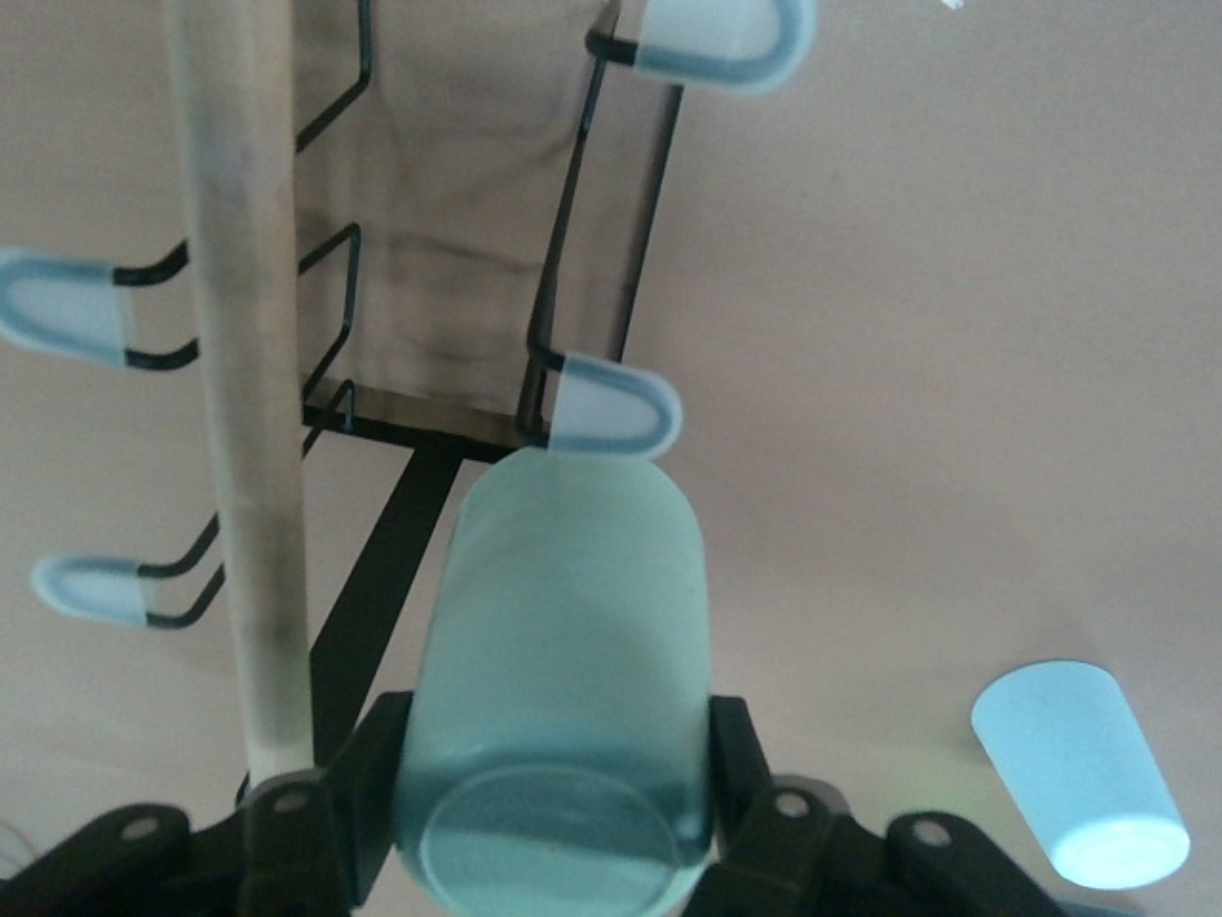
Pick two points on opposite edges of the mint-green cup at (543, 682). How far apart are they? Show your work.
Actual span ≈ 5.6 cm
Edges: (419, 682), (709, 682)
Apparent span = 709 - 419 = 290 px
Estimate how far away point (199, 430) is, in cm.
32.4
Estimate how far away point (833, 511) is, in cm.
33.3
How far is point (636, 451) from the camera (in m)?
0.14
